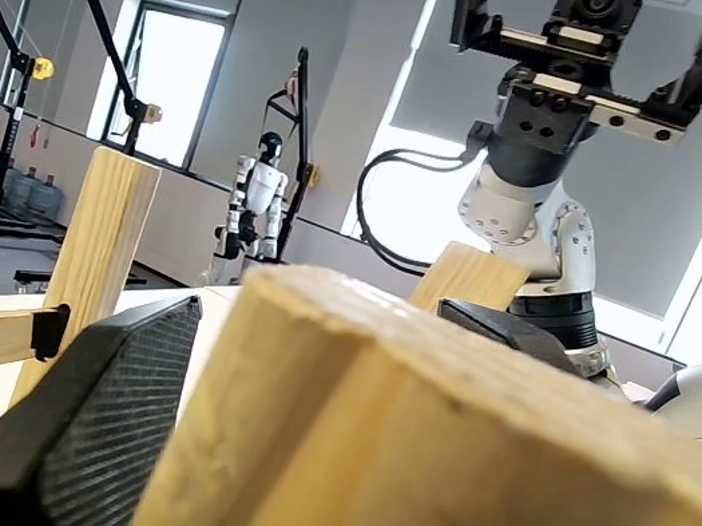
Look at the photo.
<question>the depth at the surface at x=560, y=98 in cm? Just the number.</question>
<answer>24.3</answer>
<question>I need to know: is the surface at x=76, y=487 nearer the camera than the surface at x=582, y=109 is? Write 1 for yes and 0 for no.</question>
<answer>1</answer>
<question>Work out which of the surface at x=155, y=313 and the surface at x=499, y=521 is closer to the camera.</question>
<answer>surface at x=499, y=521</answer>
